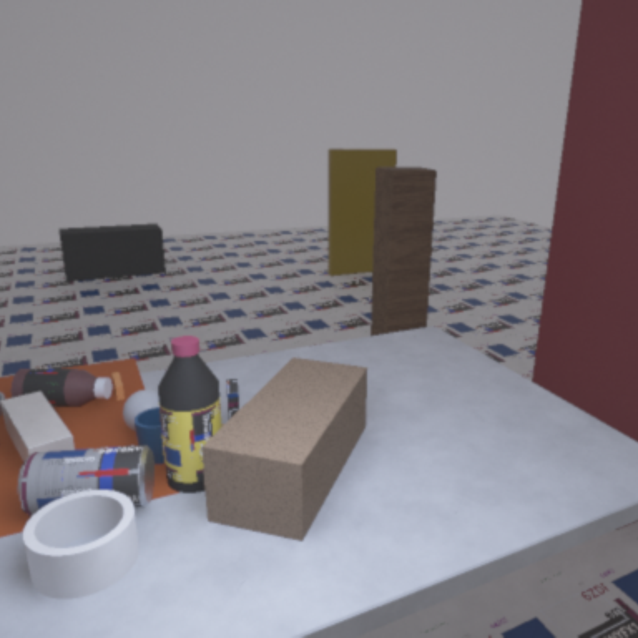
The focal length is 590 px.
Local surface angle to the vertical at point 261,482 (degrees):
0
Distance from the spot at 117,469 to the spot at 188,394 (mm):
104
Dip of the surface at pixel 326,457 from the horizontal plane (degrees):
90
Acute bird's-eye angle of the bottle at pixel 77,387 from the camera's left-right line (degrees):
3
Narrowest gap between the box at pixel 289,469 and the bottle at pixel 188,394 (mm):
22
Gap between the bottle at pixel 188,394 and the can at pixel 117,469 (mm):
11
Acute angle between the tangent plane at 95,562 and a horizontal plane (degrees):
90
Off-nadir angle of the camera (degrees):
71
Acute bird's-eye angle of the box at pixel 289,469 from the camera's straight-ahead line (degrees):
20
